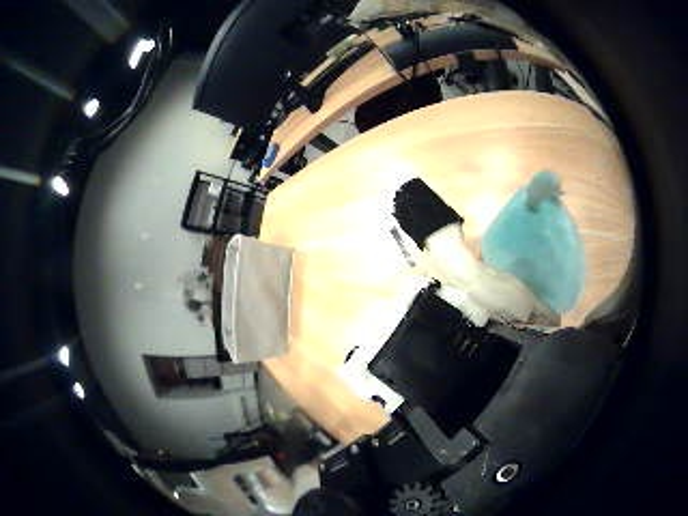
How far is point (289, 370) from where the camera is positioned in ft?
1.349

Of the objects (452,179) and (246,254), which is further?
(246,254)

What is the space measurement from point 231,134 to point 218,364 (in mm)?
4055

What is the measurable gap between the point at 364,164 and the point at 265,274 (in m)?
0.357

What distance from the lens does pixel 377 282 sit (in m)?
0.263

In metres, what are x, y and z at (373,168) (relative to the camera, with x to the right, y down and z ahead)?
(0.063, -0.173, 0.305)

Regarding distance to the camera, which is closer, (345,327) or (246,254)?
(345,327)

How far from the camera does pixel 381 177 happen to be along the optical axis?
28.7 cm

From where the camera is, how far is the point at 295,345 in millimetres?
400

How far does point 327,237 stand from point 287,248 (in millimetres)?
150

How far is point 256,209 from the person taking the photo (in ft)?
8.421

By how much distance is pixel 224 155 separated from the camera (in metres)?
2.145

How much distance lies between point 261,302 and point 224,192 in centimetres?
274.0

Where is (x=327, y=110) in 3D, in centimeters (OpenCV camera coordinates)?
(-4.0, -40.0, 35.8)

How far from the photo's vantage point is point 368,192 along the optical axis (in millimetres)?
304

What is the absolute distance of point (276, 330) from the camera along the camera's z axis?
40.5 cm

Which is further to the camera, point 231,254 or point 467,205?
point 231,254
